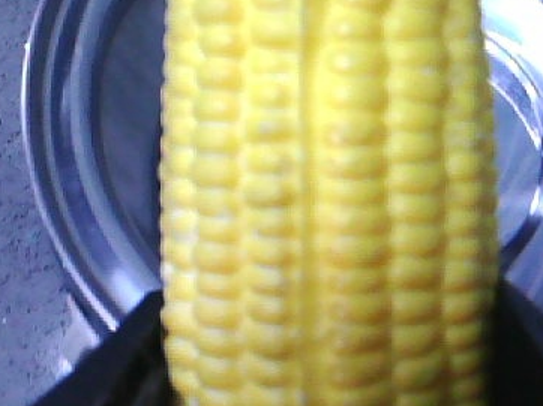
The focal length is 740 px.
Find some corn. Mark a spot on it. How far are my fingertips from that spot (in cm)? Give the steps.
Where the fingertips would meet: at (333, 342), depth ≈ 11.7 cm
Corn: at (327, 179), depth ≈ 8.9 cm
Forward = object depth − fingertip depth = 8.9 − 11.7 = -2.8 cm
Right of the fingertips ≈ -0.1 cm
Down from the fingertips ≈ -2.7 cm
Straight-line distance = √(forward² + right² + down²) = √((-2.8)² + (-0.1)² + (-2.7)²) = 3.9 cm
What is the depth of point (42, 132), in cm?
23.5
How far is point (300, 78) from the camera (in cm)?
8.9
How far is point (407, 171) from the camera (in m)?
0.092
